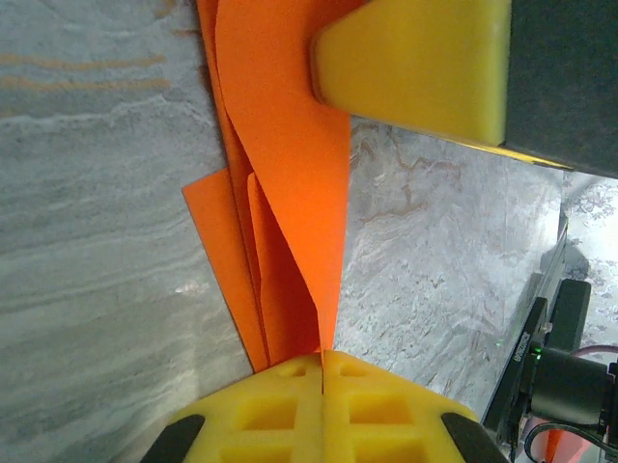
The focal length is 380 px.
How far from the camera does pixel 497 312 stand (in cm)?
26.8

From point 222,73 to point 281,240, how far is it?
0.035 m

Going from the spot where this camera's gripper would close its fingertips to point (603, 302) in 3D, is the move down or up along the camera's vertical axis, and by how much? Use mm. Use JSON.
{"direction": "down", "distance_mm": 73}

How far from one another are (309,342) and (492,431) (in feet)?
0.872

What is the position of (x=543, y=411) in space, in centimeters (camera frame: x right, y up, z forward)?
(19.8, -15.5, 32.4)

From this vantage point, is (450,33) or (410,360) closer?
(450,33)

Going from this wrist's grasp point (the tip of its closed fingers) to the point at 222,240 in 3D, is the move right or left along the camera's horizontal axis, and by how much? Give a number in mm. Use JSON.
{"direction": "left", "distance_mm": 19}

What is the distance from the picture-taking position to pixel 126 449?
63 mm

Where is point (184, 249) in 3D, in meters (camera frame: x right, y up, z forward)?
(-0.023, -0.003, 0.067)

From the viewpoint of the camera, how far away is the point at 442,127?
7.2 centimetres

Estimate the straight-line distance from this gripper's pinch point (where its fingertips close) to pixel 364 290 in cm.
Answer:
3.3

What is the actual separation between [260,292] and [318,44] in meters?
0.054

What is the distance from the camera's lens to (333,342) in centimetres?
10.8

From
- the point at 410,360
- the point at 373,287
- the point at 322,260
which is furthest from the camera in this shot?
the point at 410,360

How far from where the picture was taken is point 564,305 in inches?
20.38

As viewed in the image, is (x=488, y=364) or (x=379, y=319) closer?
(x=379, y=319)

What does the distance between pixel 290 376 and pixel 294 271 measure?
0.88 inches

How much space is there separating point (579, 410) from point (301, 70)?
1.192 ft

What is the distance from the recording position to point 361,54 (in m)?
0.075

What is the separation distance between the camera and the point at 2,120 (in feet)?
0.148

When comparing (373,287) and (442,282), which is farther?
(442,282)

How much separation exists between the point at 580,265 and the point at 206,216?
66.5 cm

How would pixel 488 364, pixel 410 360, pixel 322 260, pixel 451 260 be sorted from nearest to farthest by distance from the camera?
pixel 322 260, pixel 410 360, pixel 451 260, pixel 488 364

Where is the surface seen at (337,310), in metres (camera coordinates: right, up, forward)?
(0.006, -0.021, 0.102)

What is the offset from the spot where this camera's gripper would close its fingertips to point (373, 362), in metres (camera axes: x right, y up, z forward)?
(0.019, -0.009, 0.035)

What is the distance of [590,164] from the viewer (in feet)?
0.234

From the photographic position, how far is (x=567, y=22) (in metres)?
0.062
